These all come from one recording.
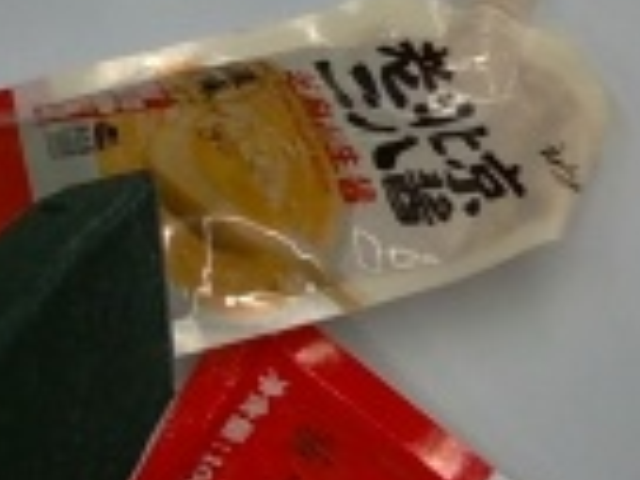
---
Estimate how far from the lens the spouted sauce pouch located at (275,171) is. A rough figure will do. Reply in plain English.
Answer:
In this image, the depth of the spouted sauce pouch located at (275,171) is roughly 23 centimeters.
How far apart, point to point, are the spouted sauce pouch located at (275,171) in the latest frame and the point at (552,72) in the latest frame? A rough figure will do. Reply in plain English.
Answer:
Going straight from the spouted sauce pouch located at (275,171) in the latest frame to the point at (552,72) in the latest frame covers 8 centimeters.
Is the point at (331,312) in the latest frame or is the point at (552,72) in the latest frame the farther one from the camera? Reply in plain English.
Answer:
Looking at the point at (331,312) in the latest frame and the point at (552,72) in the latest frame, the one further back is the point at (552,72) in the latest frame.
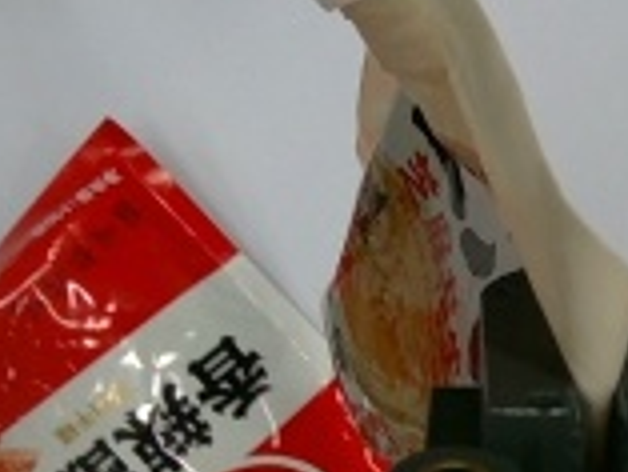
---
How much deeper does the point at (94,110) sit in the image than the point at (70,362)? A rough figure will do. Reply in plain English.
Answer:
The point at (94,110) is farther from the camera than the point at (70,362) by 5 centimeters.
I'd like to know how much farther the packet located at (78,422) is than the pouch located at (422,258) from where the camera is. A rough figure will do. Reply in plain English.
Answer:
The extra depth of the packet located at (78,422) over the pouch located at (422,258) is 17 centimeters.
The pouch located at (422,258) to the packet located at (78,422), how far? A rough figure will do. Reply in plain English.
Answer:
Measured in 3D, the distance from the pouch located at (422,258) to the packet located at (78,422) is 20 centimeters.
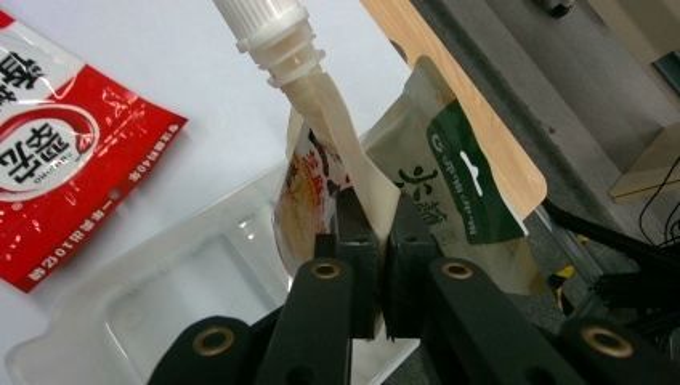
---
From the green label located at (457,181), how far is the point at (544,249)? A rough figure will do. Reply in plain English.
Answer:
The actual distance between the green label located at (457,181) and the point at (544,249) is close to 119 centimeters.
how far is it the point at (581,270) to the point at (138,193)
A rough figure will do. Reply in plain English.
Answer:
The 3D distance between the point at (581,270) and the point at (138,193) comes to 138 centimeters.
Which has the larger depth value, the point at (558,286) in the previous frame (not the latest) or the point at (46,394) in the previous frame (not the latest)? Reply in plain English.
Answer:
Of the point at (558,286) in the previous frame (not the latest) and the point at (46,394) in the previous frame (not the latest), the one farther from the camera is the point at (46,394) in the previous frame (not the latest).
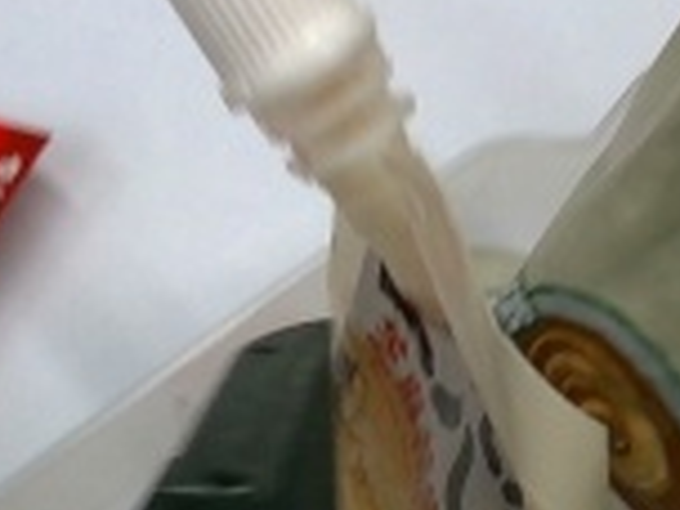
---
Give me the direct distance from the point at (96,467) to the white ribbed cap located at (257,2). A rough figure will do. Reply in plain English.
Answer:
The vector from the point at (96,467) to the white ribbed cap located at (257,2) has a length of 17 centimeters.
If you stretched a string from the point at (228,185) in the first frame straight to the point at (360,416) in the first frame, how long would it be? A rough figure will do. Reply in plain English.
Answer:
From the point at (228,185) in the first frame to the point at (360,416) in the first frame it is 6 centimeters.
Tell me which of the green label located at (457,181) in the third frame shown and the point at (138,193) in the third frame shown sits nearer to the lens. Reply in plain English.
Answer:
Between the green label located at (457,181) in the third frame shown and the point at (138,193) in the third frame shown, the one more in the foreground is the green label located at (457,181) in the third frame shown.
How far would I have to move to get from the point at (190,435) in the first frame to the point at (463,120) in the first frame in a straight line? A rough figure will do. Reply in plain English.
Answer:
A string stretched from the point at (190,435) in the first frame to the point at (463,120) in the first frame would measure 10 centimeters.
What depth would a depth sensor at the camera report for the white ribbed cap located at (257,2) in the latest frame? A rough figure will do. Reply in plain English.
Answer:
The white ribbed cap located at (257,2) in the latest frame has a depth from the camera of 10 centimeters.
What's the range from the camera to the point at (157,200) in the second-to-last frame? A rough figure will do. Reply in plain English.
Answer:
The camera depth at the point at (157,200) in the second-to-last frame is 27 centimeters.
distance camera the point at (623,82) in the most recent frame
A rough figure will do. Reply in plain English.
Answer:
The depth of the point at (623,82) in the most recent frame is 30 centimeters.
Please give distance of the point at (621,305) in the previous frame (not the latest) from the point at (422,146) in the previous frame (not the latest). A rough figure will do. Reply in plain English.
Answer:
From the point at (621,305) in the previous frame (not the latest) to the point at (422,146) in the previous frame (not the latest) it is 128 centimeters.
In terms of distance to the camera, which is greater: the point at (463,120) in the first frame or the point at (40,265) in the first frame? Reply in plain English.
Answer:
Depth comparison of the point at (463,120) in the first frame and the point at (40,265) in the first frame: the farther is the point at (463,120) in the first frame.
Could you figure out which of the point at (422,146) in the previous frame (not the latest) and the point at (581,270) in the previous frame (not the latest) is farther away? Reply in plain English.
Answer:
Comparing the point at (422,146) in the previous frame (not the latest) with the point at (581,270) in the previous frame (not the latest), the object at greater depth is the point at (581,270) in the previous frame (not the latest).
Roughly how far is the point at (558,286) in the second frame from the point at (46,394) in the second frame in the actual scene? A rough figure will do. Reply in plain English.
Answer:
The direct distance between the point at (558,286) in the second frame and the point at (46,394) in the second frame works out to 25 centimeters.
